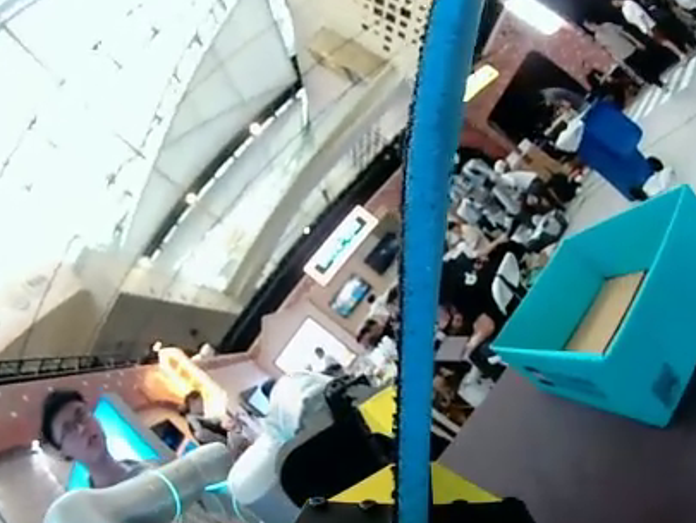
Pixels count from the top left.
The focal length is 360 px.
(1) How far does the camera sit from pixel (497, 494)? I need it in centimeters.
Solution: Looks like 47.9 cm.
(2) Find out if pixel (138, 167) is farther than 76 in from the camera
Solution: yes
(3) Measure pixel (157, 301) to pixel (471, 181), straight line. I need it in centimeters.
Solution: The distance is about 542.6 cm.
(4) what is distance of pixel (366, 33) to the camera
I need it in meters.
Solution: It's about 6.062 m away.
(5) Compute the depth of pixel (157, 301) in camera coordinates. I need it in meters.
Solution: 5.838 m from the camera.
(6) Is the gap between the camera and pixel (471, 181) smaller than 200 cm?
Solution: no
